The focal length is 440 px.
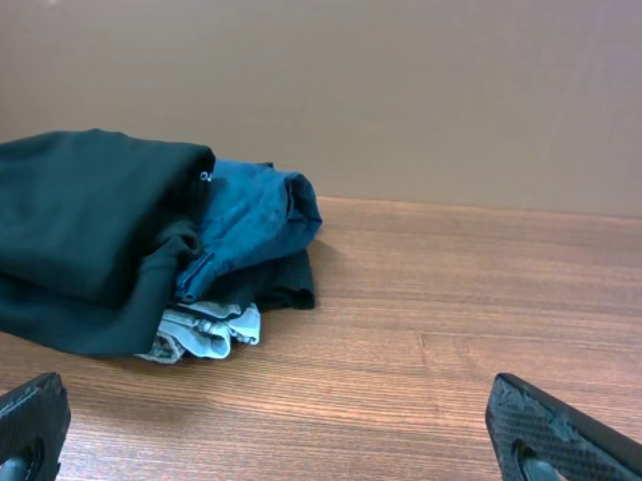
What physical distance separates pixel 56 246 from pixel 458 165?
49.2 centimetres

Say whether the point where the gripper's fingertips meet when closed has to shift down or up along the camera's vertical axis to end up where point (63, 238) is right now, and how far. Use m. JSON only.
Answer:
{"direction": "up", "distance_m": 0.035}

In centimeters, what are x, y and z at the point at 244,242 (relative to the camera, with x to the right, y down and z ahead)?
(-6.1, 0.2, 33.7)

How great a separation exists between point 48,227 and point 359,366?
25.1cm

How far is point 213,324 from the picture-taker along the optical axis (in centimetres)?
32.7

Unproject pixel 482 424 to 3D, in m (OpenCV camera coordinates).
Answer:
(0.109, 0.126, 0.306)

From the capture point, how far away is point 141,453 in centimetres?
26.0

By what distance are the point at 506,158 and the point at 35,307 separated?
557mm

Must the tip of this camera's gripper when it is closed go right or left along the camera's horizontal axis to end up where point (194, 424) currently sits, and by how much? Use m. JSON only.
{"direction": "left", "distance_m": 0.075}

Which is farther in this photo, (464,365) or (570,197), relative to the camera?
(570,197)

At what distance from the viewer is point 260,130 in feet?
1.89

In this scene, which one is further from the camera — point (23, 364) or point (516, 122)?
point (516, 122)

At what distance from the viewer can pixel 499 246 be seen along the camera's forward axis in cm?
52.8

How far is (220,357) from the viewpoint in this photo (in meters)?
0.33

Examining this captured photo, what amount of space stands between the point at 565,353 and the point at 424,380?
0.422 ft

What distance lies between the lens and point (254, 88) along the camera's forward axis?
1.797ft

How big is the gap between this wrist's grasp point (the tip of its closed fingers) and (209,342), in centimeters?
24.7

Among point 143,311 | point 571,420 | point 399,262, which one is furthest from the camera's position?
point 399,262

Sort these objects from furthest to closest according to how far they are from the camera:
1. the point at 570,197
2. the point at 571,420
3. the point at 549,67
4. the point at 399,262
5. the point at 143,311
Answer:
the point at 570,197, the point at 549,67, the point at 399,262, the point at 143,311, the point at 571,420

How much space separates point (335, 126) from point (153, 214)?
329mm

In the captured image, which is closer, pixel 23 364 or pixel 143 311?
pixel 143 311

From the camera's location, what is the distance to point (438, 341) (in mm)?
376

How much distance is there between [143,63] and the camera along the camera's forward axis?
0.53 metres

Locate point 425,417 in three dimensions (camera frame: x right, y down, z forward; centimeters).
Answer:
(7.2, 12.2, 30.6)

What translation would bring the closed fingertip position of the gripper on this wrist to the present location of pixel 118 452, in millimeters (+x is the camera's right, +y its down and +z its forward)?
(-117, 99, 164)

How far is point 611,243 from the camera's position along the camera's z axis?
55.5 cm

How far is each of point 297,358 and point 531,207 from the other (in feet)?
1.45
